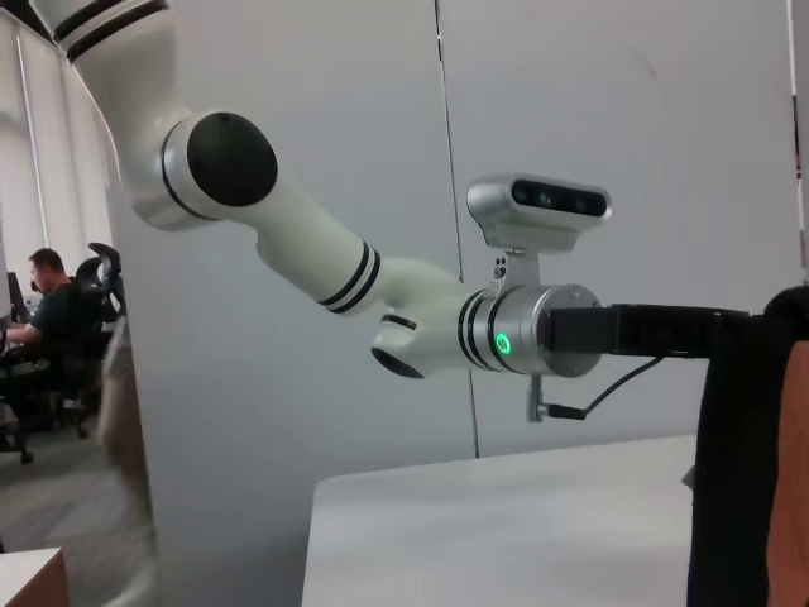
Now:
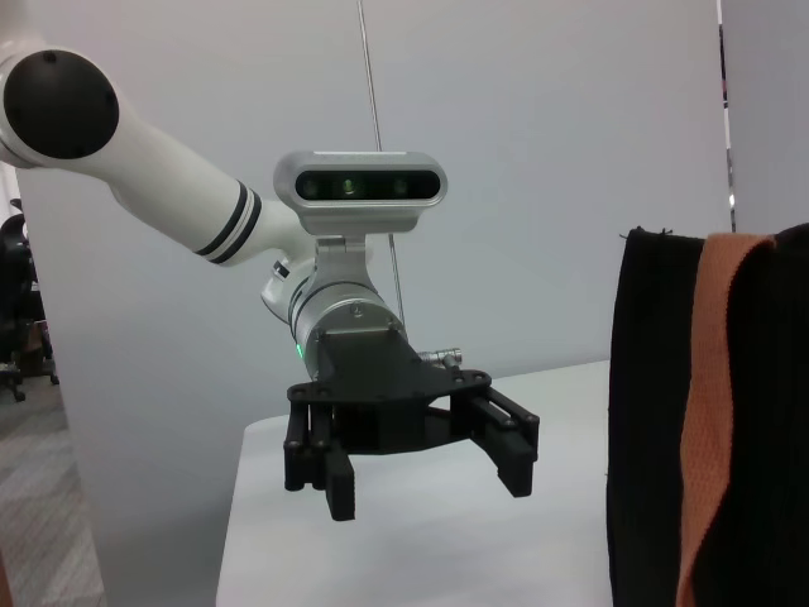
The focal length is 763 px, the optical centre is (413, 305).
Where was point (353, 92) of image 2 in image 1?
[434, 162]
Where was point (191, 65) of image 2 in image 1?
[286, 134]
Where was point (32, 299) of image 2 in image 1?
[101, 339]
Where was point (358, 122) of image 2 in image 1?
[438, 189]
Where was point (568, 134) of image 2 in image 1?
[641, 206]
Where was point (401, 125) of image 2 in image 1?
hidden
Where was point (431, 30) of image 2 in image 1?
[511, 106]
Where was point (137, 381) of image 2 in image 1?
[218, 428]
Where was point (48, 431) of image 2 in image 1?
[109, 469]
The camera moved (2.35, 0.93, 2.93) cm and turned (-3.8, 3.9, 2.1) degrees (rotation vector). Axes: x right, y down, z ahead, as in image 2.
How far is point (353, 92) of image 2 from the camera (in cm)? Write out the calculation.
Match in image 1: (434, 162)
Lens distortion: small
With the camera's turn undone = (434, 162) rotated by (3.8, -3.9, -2.1) degrees = (376, 109)
Parallax in x = 376 - 353 = 23 px
Pixels from centre = 376 - 413 = -37 px
Depth = (focal length · move right - pixels from centre · move ahead) / parallax = (763 · 2.35 - (-37) · 2.93) / 23 = (1793.05 - (-108.41)) / 23 = 1901.46 / 23 = 82.7 cm
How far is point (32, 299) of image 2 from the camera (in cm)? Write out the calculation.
Match in image 1: (101, 339)
Lens distortion: small
With the camera's turn undone = (101, 339) rotated by (3.8, -3.9, -2.1) degrees = (40, 301)
Parallax in x = 40 - 32 = 8 px, too small to triangulate
Depth by eye ≈ 468.8 cm
